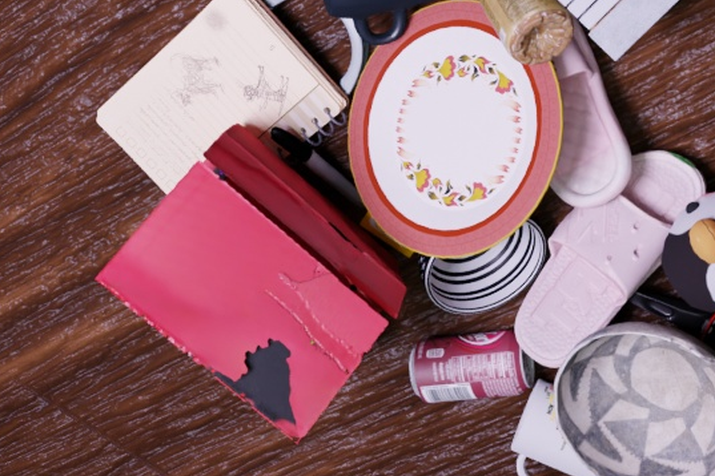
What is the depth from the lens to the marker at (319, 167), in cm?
116.8
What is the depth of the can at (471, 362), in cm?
120.3
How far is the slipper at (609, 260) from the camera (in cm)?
111.3
